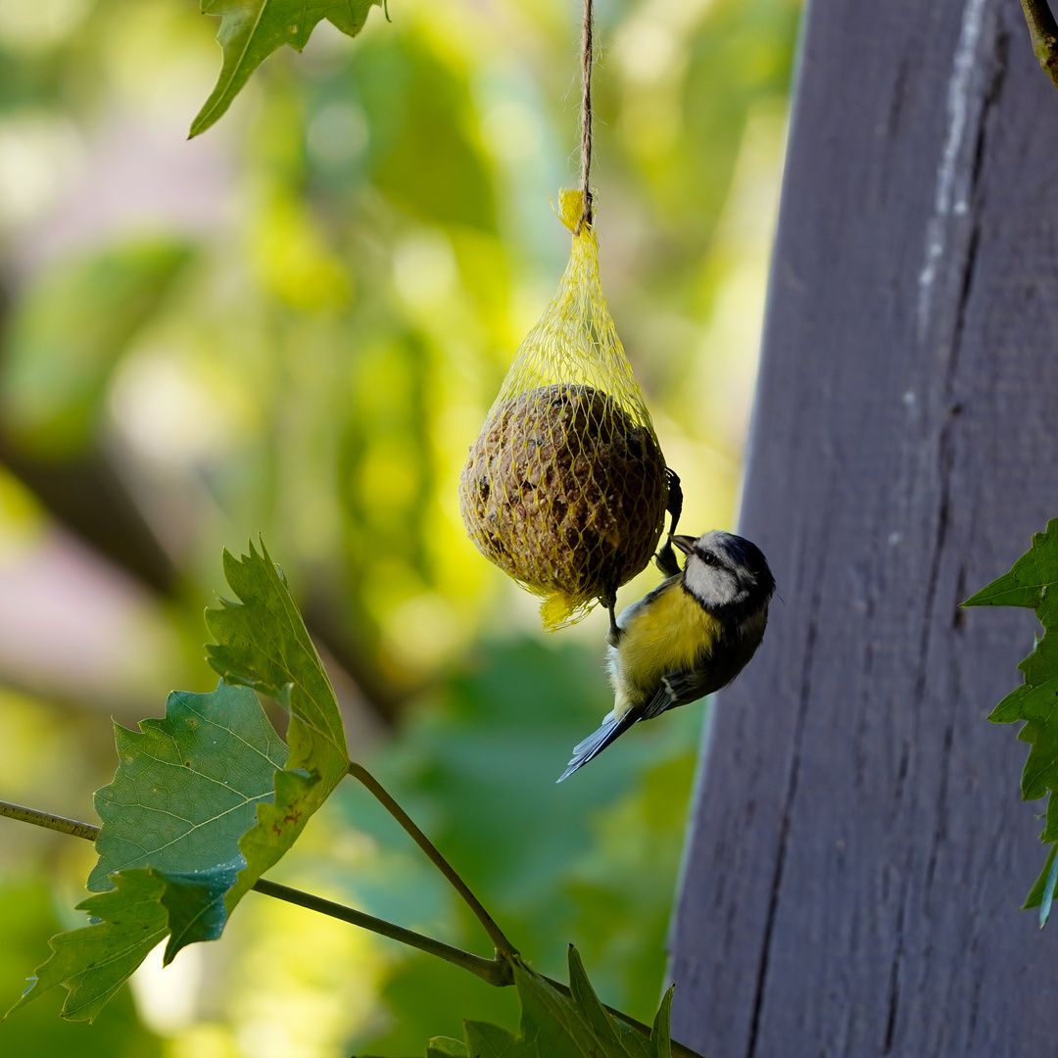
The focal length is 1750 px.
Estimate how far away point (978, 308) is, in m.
0.596
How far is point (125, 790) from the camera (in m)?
0.471
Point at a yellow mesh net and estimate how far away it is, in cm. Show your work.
Pixel: (567, 454)
Edges: (560, 625), (580, 194)
Span in the image = √((580 - 560)² + (625 - 194)²) = 431 px
Actual span ≈ 12.9 cm
Depth = focal length · actual span / span in the image = 1750 · 12.9 / 431 = 52.4 cm
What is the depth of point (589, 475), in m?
0.507
